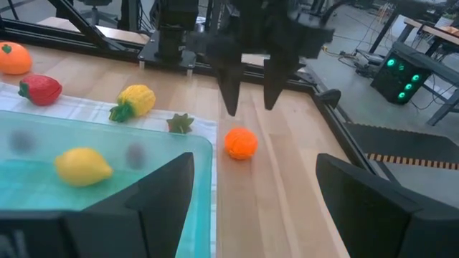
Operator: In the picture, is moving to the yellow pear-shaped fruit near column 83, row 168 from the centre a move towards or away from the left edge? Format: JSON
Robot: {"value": "towards"}
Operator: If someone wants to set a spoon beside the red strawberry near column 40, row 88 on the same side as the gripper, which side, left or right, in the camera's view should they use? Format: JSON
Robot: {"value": "right"}
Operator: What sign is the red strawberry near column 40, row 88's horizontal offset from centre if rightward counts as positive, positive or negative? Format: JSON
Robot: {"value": "negative"}
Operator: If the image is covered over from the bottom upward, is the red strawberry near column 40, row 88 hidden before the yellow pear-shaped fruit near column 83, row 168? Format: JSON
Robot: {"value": "no"}
